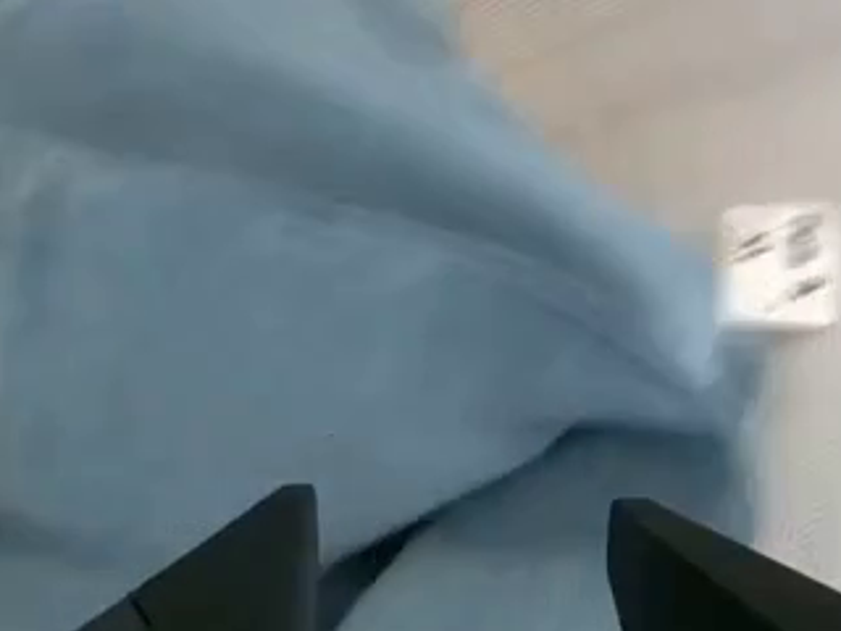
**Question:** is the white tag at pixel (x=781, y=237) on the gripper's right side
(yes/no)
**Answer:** yes

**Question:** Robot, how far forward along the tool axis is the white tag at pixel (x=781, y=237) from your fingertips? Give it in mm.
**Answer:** The white tag at pixel (x=781, y=237) is 236 millimetres ahead.

